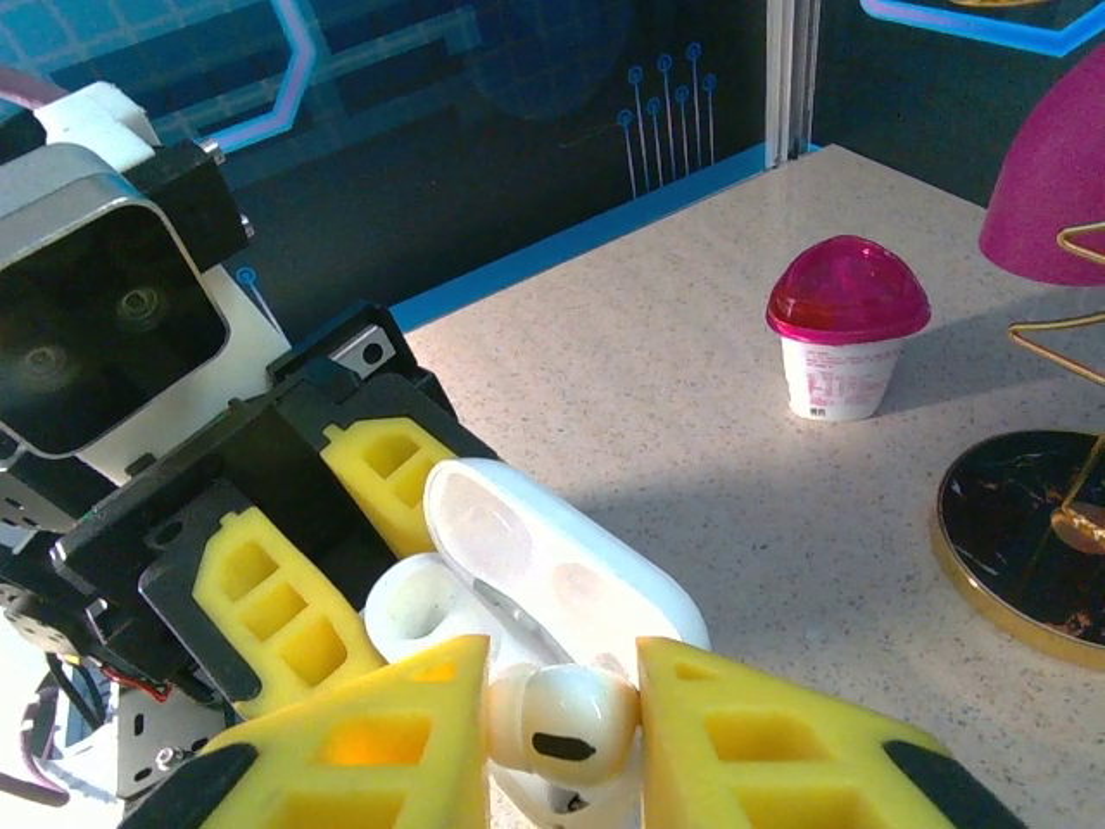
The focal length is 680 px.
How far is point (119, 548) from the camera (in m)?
0.144
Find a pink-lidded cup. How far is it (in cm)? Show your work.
Position in the image: (846, 303)
Opposite edges: (791, 406), (883, 249)
Apparent size = sqrt((883 - 791)^2 + (406 - 249)^2) = 182 px
Real size ≈ 12.6 cm
Distance = focal length * real size / apparent size = 680 * 12.6 / 182 = 47.1 cm
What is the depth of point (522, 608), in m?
0.112
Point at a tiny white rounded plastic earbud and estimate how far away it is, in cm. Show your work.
Position in the image: (561, 721)
Opposite edges: (549, 782), (572, 663)
Apparent size = sqrt((572 - 549)^2 + (782 - 663)^2) = 121 px
Real size ≈ 1.4 cm
Distance = focal length * real size / apparent size = 680 * 1.4 / 121 = 7.9 cm
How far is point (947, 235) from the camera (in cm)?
62.6
